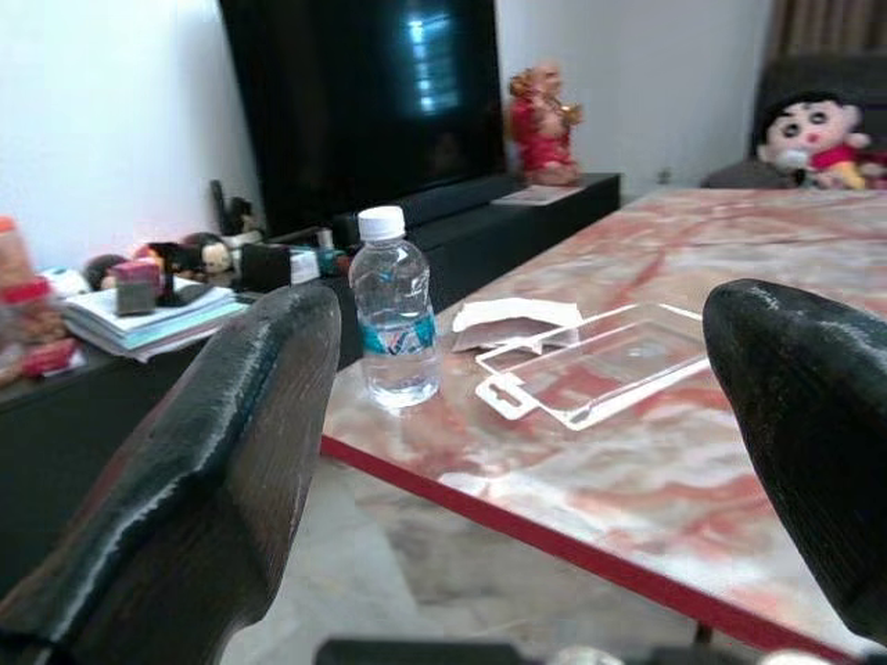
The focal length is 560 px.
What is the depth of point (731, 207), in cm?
82.7
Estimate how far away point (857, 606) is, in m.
0.067
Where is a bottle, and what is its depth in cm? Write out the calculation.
Position in the image: (390, 270)
Edge pixels: (382, 206), (403, 406)
Span in pixels = sqrt((403 - 382)^2 + (406 - 206)^2) = 201 px
True span ≈ 13.4 cm
Distance from the camera = focal length * true span / span in pixels = 560 * 13.4 / 201 = 37.3 cm
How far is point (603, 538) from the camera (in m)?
0.259
